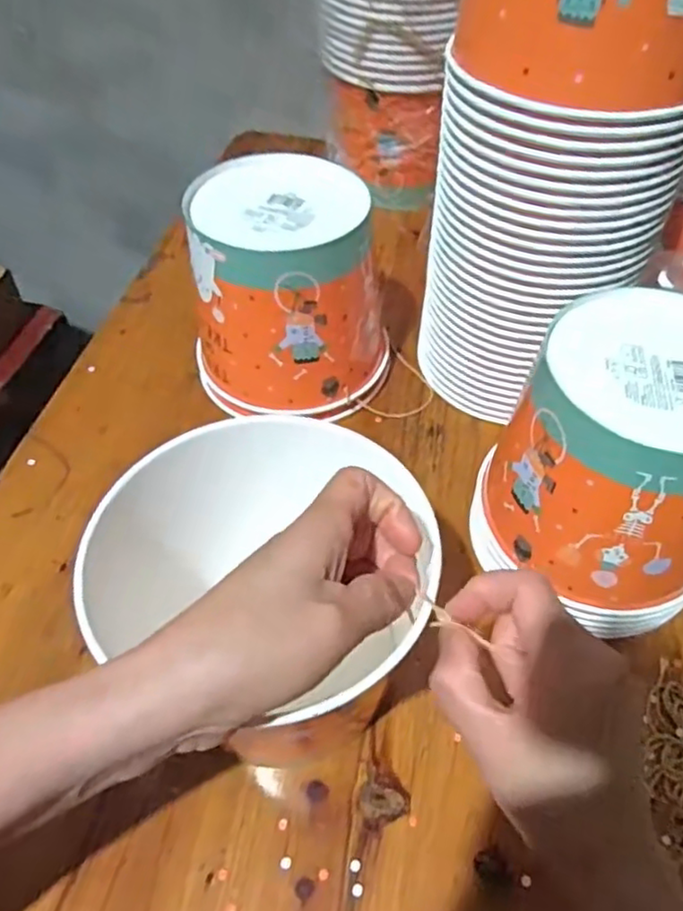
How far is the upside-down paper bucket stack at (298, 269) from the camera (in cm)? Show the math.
Edges: (291, 153), (291, 415)
True size ≈ 20.9 cm
Size in the image = 415 - 153 = 262 px
Focal length ≈ 640 px
Depth = focal length * true size / size in the image = 640 * 20.9 / 262 = 51.1 cm
